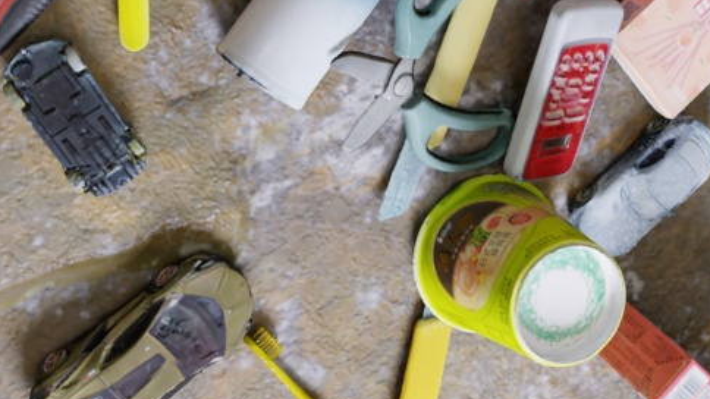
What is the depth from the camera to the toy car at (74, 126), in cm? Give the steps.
Edges: (24, 46), (125, 185)
Real size across the line of sight ≈ 10.2 cm
Size in the image = sqrt((125 - 24)^2 + (185 - 46)^2) = 172 px
Focal length ≈ 1350 px
Depth = focal length * real size / size in the image = 1350 * 10.2 / 172 = 80.1 cm
